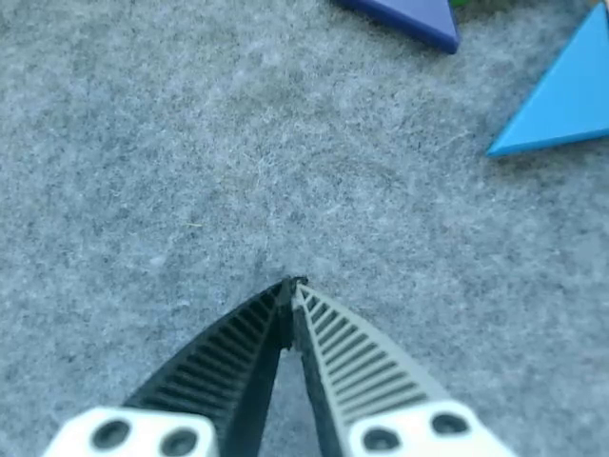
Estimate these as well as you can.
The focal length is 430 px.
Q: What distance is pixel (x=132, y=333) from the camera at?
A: 5.9 in.
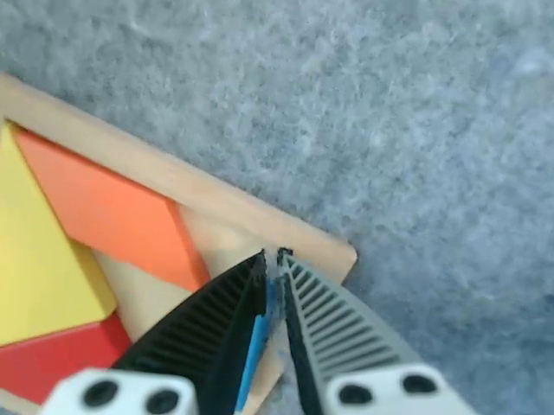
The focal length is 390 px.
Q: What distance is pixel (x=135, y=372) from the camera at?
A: 3.2 in.
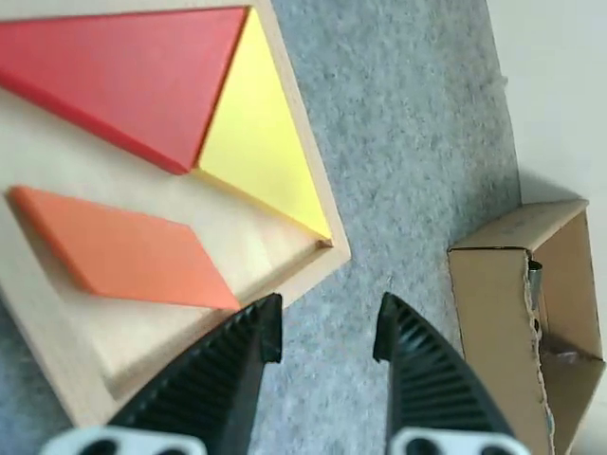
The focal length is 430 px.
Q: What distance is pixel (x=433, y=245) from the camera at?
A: 10.7 in.
